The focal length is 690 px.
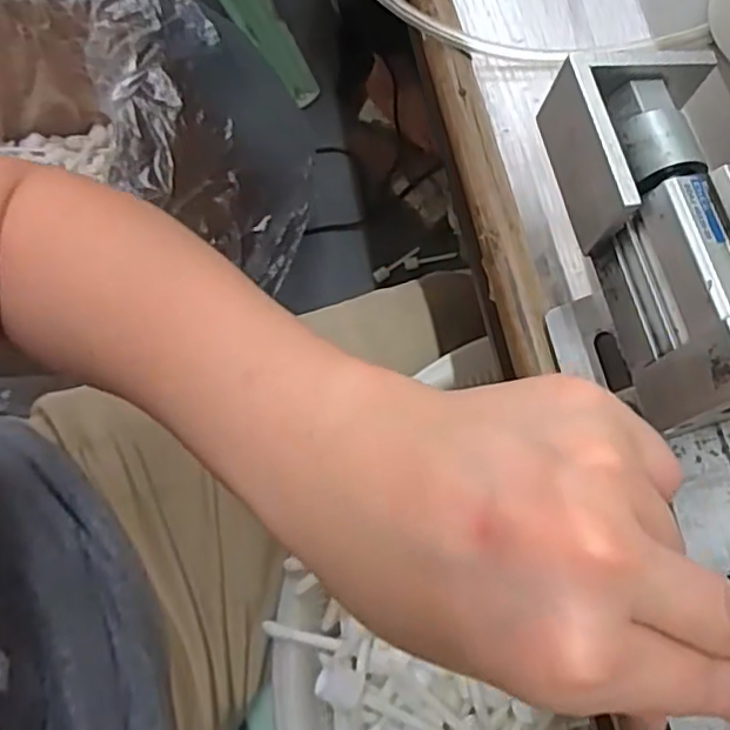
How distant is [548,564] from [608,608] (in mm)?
15

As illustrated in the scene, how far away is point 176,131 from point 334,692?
479 millimetres

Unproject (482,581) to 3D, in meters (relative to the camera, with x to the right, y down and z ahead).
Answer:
(0.027, 0.044, 0.152)

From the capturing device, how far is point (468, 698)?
444 mm

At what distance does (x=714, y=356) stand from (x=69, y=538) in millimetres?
320

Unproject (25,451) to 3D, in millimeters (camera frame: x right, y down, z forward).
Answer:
(-168, 39, 431)

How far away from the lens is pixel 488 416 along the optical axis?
0.562 feet

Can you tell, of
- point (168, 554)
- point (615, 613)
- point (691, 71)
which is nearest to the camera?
point (615, 613)

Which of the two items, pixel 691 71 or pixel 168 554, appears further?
pixel 168 554

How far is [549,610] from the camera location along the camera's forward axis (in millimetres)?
143

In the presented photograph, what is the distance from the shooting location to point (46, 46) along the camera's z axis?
2.569 feet

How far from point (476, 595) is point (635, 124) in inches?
6.31

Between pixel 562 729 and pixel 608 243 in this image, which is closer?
pixel 608 243

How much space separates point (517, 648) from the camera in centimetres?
14.7

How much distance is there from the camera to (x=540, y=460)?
0.517 ft

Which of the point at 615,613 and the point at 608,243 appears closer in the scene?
the point at 615,613

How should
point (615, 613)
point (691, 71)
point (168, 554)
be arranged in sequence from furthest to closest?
point (168, 554) → point (691, 71) → point (615, 613)

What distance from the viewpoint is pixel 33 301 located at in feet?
0.878

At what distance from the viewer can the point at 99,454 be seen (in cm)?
43.8

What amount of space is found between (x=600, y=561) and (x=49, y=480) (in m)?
0.341

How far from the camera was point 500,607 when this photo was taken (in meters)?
0.149

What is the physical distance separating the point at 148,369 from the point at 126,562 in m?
0.194

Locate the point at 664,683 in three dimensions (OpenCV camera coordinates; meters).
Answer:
(0.067, 0.069, 0.154)
